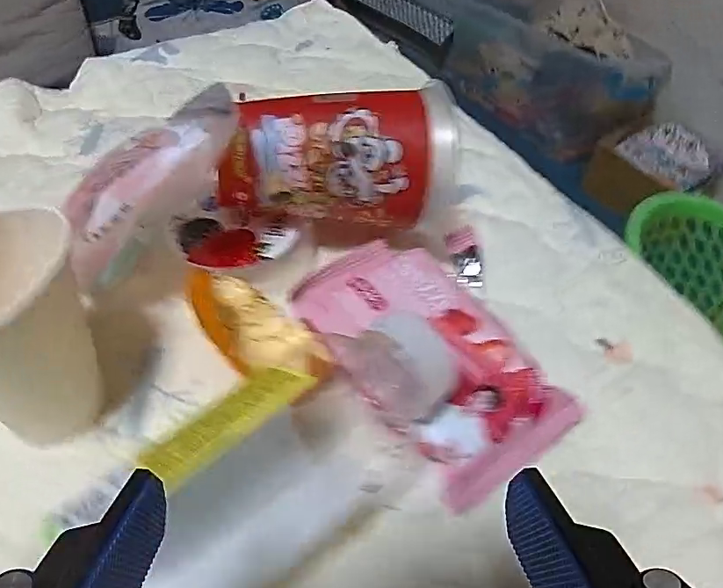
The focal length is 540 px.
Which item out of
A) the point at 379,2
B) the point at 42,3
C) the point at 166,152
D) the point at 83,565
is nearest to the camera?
the point at 83,565

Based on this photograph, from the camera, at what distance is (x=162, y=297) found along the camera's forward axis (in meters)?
0.265

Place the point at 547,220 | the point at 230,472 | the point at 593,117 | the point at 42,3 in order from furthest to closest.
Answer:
the point at 42,3, the point at 593,117, the point at 547,220, the point at 230,472

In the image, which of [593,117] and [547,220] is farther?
[593,117]

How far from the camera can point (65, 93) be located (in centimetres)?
43.5

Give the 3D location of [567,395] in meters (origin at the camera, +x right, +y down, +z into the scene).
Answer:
(0.095, 0.045, 0.232)

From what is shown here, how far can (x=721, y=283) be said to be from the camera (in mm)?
501

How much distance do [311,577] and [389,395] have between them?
0.076 m

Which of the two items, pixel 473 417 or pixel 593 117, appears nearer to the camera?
pixel 473 417

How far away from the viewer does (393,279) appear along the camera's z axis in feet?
0.831

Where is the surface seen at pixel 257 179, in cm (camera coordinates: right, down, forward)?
(-4.9, -5.5, 25.3)

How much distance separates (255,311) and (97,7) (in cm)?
145.1

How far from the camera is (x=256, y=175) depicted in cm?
25.1

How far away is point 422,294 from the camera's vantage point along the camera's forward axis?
0.815 ft

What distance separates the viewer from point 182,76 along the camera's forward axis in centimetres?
44.4

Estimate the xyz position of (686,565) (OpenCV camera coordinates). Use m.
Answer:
(0.147, 0.116, 0.186)

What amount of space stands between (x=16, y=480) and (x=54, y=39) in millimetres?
1352

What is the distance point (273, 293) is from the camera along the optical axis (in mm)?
275

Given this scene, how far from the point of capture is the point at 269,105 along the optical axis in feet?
0.835

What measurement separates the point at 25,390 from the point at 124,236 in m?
0.076

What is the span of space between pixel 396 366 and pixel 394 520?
0.198ft

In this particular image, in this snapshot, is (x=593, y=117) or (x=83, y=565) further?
(x=593, y=117)

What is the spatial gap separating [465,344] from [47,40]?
1.395 metres
